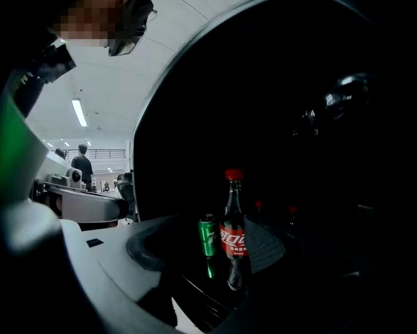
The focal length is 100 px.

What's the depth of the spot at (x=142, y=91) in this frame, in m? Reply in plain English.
1.60 meters, roughly.

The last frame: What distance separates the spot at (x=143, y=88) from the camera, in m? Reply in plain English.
It's roughly 1.52 meters from the lens.

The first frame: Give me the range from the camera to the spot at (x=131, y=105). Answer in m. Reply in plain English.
The camera is 1.87 meters from the spot at (x=131, y=105).

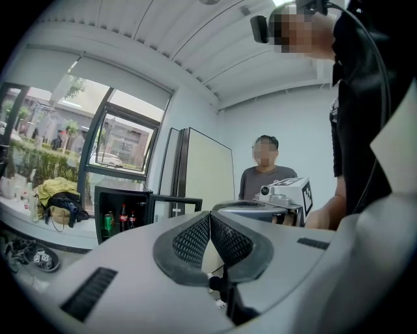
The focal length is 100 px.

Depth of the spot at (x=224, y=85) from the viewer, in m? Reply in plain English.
Looks like 1.50 meters.

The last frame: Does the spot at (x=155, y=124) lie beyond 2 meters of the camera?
No

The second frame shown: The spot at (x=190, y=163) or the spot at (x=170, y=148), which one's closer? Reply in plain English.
The spot at (x=190, y=163) is in front.

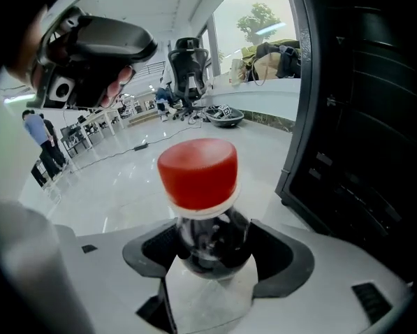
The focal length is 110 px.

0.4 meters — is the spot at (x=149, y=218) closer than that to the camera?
Yes

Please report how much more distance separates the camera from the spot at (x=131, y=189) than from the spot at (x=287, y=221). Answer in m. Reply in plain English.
It's 0.20 meters deeper.

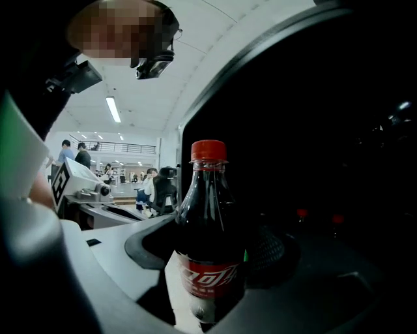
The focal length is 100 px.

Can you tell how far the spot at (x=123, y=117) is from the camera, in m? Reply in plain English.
Somewhere near 2.34 meters.

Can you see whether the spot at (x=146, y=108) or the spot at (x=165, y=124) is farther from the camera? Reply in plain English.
The more distant is the spot at (x=165, y=124).

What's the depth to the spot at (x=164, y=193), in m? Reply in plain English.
I'd estimate 1.52 meters.

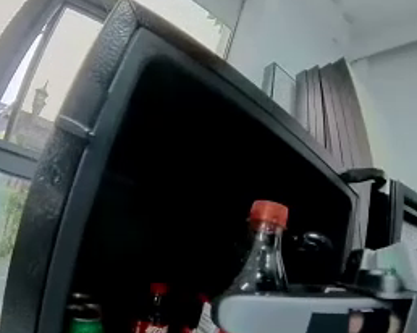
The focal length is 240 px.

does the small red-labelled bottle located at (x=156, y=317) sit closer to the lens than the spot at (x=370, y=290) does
No

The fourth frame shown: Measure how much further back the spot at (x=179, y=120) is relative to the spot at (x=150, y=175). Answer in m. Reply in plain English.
0.37 meters farther.

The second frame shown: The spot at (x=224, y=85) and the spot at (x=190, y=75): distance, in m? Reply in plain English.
0.62 meters

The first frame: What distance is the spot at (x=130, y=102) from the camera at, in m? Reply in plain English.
Depth: 1.77 meters.

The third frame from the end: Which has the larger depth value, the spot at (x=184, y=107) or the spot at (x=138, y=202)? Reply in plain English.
My answer is the spot at (x=184, y=107).

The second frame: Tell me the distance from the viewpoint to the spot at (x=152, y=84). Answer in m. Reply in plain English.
I'd say 1.17 meters.

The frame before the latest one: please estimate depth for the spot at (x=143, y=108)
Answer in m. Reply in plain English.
About 2.25 meters.

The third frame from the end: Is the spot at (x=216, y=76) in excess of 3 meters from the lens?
No

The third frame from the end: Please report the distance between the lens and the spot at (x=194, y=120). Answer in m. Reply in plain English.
Looks like 1.30 meters.

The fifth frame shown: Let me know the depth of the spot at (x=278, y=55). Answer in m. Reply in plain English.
The spot at (x=278, y=55) sits about 1.23 meters away.

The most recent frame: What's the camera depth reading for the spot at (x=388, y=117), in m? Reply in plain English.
The spot at (x=388, y=117) sits about 1.51 meters away.

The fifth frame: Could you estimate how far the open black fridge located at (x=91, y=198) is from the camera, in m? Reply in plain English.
0.13 meters or so.

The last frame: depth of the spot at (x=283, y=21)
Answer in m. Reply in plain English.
It's 1.35 meters away.

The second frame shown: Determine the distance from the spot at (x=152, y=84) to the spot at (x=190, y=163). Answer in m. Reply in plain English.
About 1.47 meters, straight-line.

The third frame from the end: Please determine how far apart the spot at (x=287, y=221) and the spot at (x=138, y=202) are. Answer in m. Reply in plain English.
Best guess: 0.49 meters.

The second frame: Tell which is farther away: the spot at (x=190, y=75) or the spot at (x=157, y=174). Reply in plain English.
The spot at (x=190, y=75), it's more distant.

